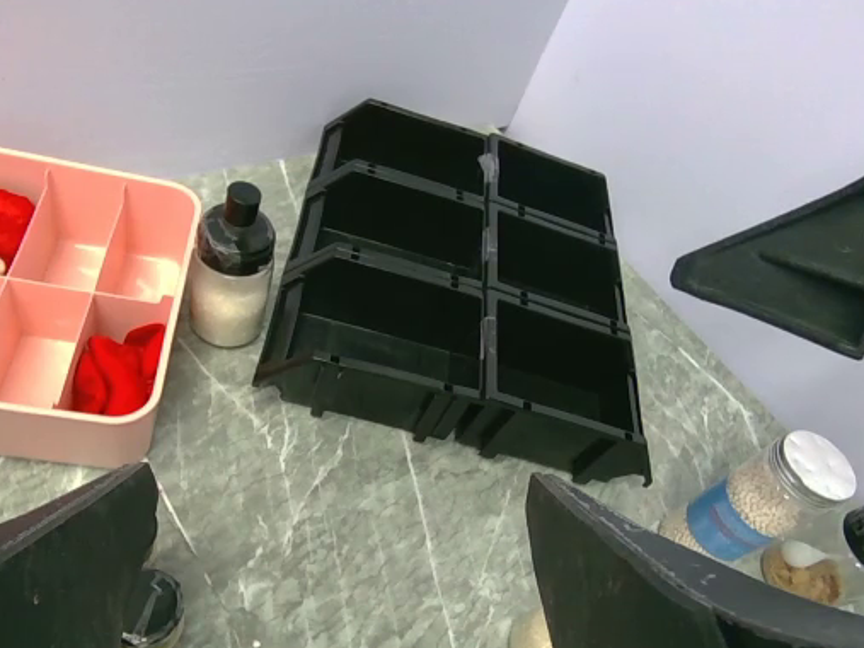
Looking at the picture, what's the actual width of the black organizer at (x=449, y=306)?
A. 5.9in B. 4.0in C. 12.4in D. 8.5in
C.
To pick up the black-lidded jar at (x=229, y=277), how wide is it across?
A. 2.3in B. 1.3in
A.
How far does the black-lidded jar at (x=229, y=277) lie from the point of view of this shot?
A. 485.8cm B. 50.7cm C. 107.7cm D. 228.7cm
B.
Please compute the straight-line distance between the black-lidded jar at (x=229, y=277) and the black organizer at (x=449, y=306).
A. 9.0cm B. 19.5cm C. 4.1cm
B.
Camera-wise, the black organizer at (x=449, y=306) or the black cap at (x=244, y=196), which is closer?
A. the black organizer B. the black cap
B.
